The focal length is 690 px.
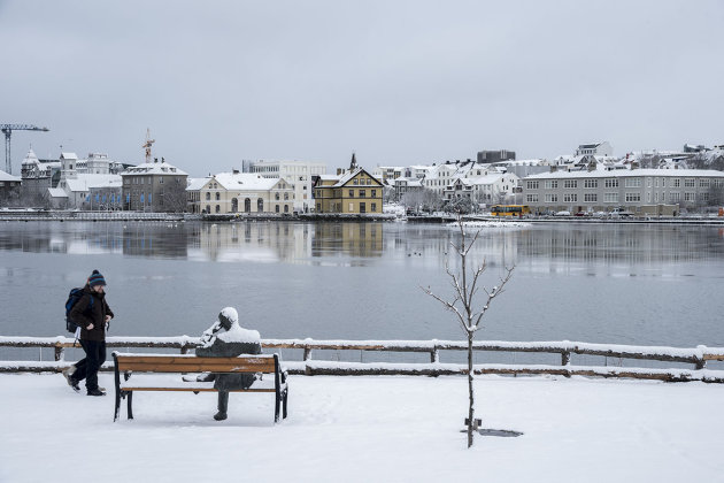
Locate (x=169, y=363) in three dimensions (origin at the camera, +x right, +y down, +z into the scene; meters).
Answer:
(-2.20, 1.40, 7.88)

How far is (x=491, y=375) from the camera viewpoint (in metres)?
11.1

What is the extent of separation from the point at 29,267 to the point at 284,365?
92.7 feet

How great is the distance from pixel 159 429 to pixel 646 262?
3518 cm

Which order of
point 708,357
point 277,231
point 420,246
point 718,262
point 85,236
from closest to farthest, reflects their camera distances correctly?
point 708,357, point 718,262, point 420,246, point 85,236, point 277,231

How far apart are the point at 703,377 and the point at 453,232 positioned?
210 ft

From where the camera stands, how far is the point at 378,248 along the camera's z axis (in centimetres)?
5006

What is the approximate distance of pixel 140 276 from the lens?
3061 centimetres

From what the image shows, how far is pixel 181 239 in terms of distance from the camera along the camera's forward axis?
61.0 m

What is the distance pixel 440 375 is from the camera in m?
11.0

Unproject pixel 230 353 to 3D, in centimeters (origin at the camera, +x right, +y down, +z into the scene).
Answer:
(-159, 135, 833)

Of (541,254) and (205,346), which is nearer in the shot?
(205,346)

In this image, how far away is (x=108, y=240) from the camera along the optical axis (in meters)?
58.6

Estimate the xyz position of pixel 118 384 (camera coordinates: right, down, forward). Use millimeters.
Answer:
(-2827, 1664, 8016)

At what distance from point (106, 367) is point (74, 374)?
134 centimetres

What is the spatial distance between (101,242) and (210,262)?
2304 centimetres

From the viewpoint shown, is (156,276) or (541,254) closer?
(156,276)

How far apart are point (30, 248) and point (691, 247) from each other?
46.7m

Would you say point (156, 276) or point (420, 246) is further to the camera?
point (420, 246)

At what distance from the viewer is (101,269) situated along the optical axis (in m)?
34.1

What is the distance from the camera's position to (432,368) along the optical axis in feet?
35.8

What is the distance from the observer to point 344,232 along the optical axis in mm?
76062

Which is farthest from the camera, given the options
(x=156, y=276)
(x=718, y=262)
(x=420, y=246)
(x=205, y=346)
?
(x=420, y=246)
